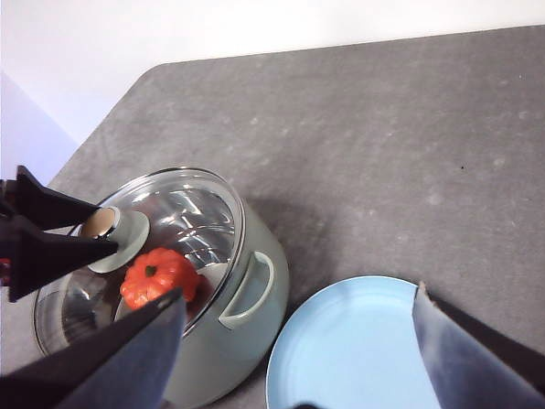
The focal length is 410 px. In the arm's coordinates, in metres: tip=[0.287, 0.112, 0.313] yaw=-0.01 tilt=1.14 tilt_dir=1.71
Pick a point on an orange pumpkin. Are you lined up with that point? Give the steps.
Orange pumpkin: pixel (160, 277)
Spot straight below the gripper: below the image
Gap right in the image ≈ -0.213 m
Gap up in the image ≈ 0.177 m
Image right, in the arm's axes = (cos(yaw), sin(yaw)) = (cos(-0.01), sin(-0.01)) = (1.000, -0.010)
Image up, in the arm's axes = (-sin(yaw), cos(yaw)) = (0.010, 1.000)
Move = gap right × image right + gap up × image up = -0.213 × (1.000, -0.010) + 0.177 × (0.010, 1.000) = (-0.211, 0.179) m
Goal = tip + move = (0.287, 0.112) + (-0.211, 0.179) = (0.076, 0.291) m
Distance to move = √((-0.211)² + 0.179²) = 0.277 m
Lined up (within 0.02 m)? 0.277 ≥ 0.02, so no
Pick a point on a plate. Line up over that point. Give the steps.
Plate: pixel (357, 358)
Spot straight below the gripper: below the image
Gap right in the image ≈ -0.030 m
Gap up in the image ≈ 0.108 m
Image right, in the arm's axes = (cos(yaw), sin(yaw)) = (cos(-0.01), sin(-0.01)) = (1.000, -0.010)
Image up, in the arm's axes = (-sin(yaw), cos(yaw)) = (0.010, 1.000)
Move = gap right × image right + gap up × image up = -0.030 × (1.000, -0.010) + 0.108 × (0.010, 1.000) = (-0.029, 0.108) m
Goal = tip + move = (0.287, 0.112) + (-0.029, 0.108) = (0.258, 0.220) m
Distance to move = √((-0.029)² + 0.108²) = 0.112 m
Lined up already (within 0.02 m)? 0.112 ≥ 0.02, so no
